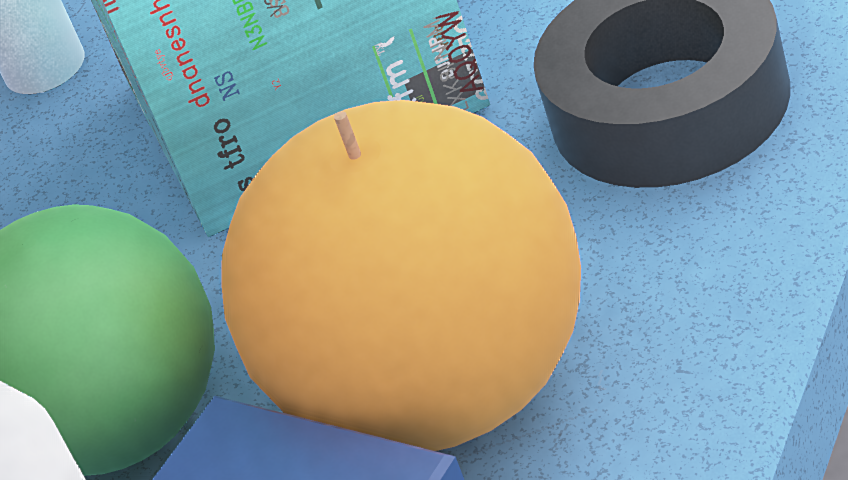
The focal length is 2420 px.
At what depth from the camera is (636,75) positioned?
1.865ft

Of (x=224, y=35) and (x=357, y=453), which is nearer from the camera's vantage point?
(x=357, y=453)

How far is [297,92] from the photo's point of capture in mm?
551

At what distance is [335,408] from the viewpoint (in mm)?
465

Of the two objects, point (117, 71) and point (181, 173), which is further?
point (117, 71)

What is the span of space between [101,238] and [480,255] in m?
0.08

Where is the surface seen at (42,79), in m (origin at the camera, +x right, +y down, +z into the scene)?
(-0.098, -0.041, 0.624)

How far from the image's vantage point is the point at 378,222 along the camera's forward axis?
45.5 centimetres

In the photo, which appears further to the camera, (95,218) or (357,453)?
(95,218)

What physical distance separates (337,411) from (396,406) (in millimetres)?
12

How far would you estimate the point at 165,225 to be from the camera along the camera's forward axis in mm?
574

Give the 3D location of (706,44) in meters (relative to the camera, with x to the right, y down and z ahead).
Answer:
(0.065, -0.045, 0.560)

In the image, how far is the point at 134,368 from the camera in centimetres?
48.4

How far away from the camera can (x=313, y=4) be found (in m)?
0.54

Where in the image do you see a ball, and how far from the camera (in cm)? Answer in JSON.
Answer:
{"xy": [103, 331], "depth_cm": 48.1}

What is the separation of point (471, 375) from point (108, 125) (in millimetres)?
182

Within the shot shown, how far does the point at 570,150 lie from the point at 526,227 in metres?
0.09

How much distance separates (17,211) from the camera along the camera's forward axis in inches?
23.37
